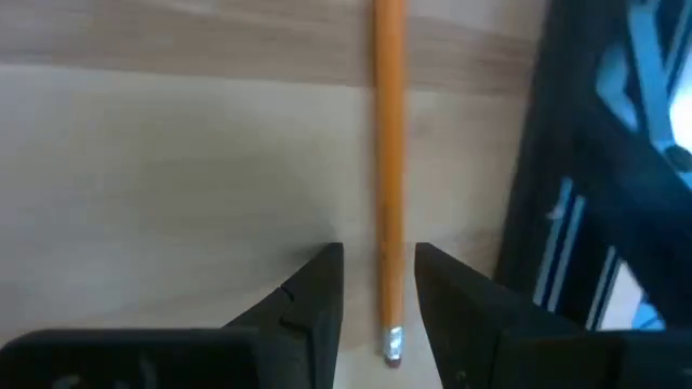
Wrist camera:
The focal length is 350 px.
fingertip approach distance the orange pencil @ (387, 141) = 0.5 in
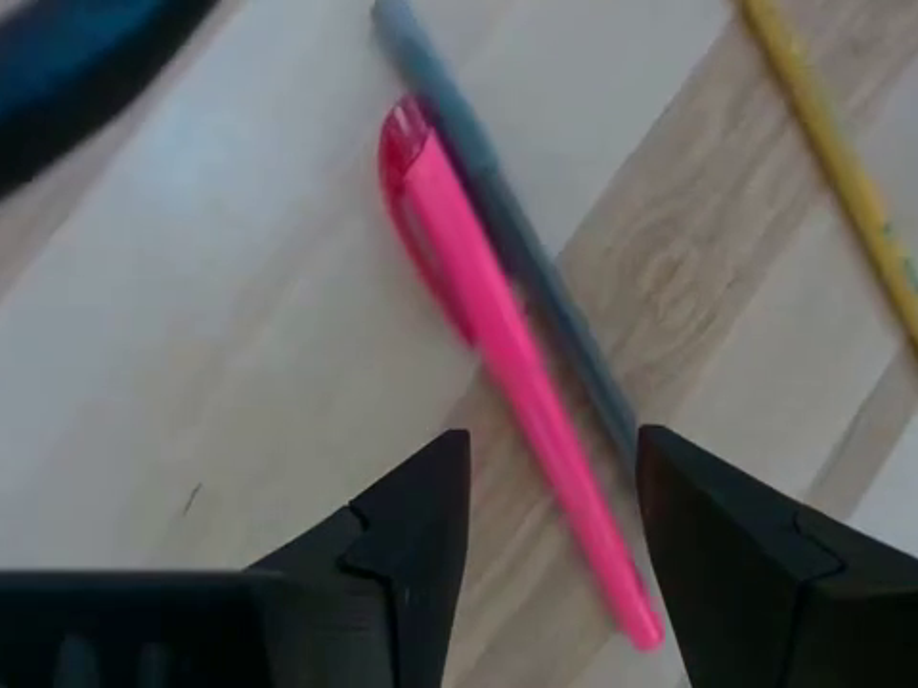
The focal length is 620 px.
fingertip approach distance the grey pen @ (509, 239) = 1.8 in
